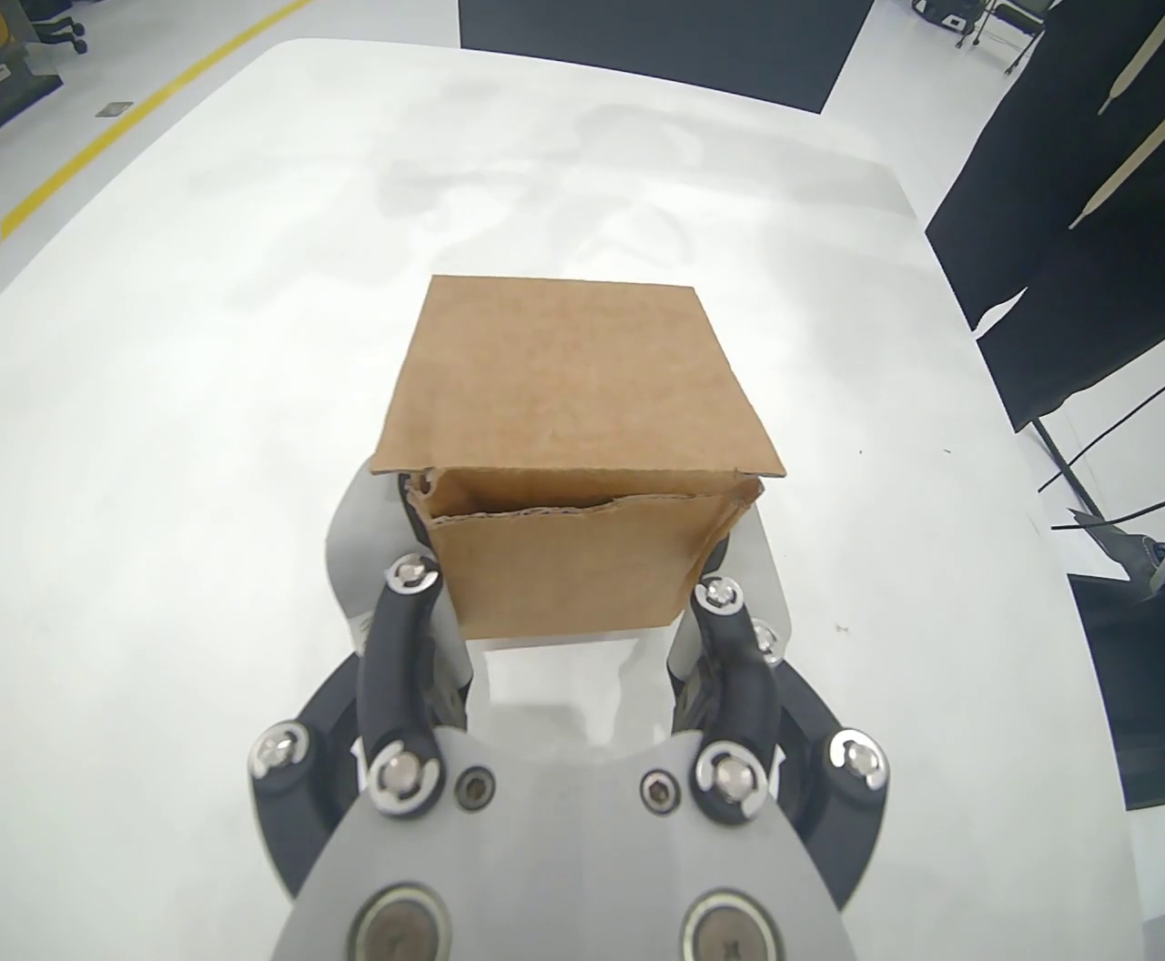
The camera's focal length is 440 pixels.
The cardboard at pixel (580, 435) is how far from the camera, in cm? 9.7 cm
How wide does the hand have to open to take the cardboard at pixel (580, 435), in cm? 8.5 cm
